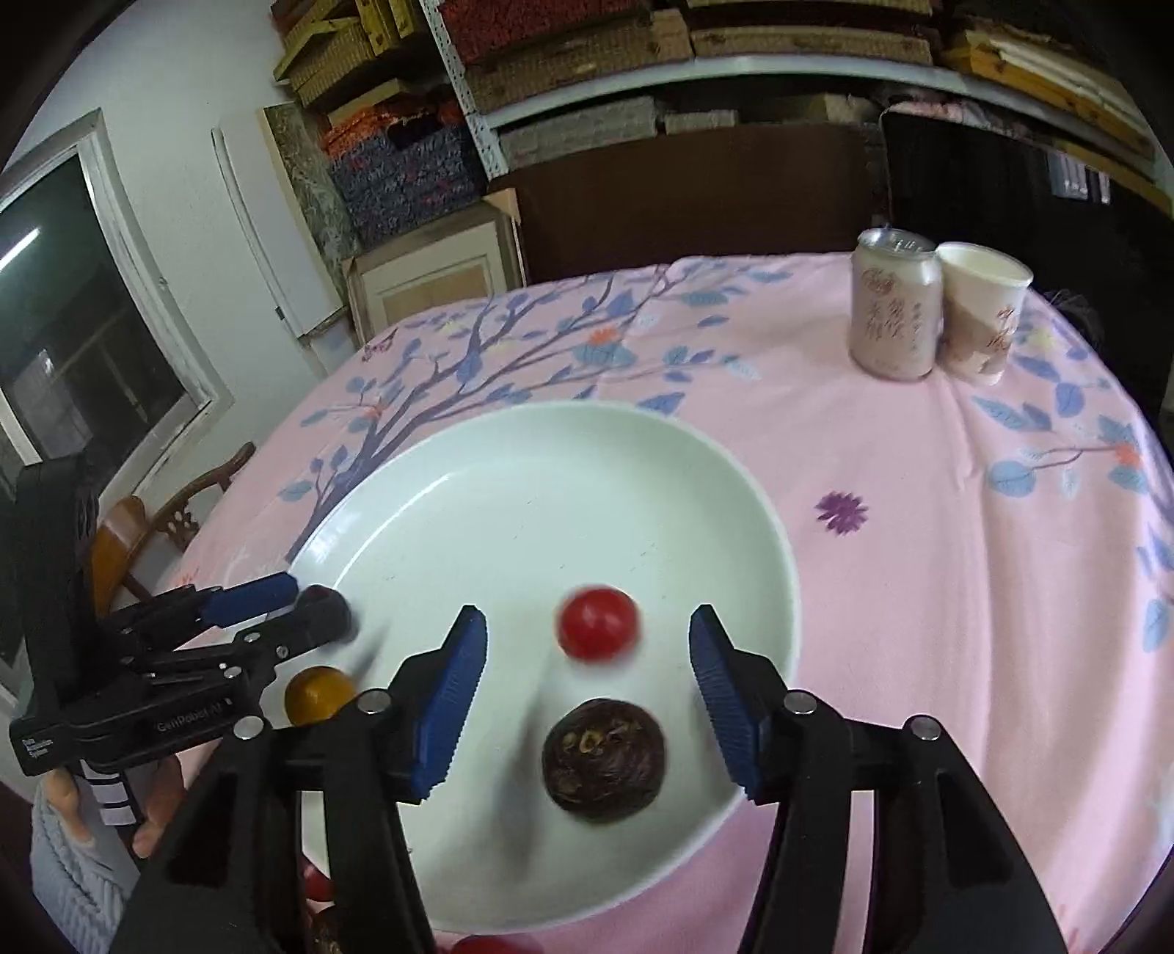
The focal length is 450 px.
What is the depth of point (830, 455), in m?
0.219
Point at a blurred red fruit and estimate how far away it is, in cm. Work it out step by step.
Position in the image: (596, 626)
Edge pixels: (555, 624), (640, 624)
Size in the image = 640 - 555 = 85 px
Physical size ~ 3.1 cm
Depth = focal length * physical size / size in the image = 450 * 3.1 / 85 = 16.4 cm
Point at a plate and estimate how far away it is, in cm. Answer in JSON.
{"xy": [514, 470], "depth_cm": 25.7}
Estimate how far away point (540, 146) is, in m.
0.858
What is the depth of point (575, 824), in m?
0.126
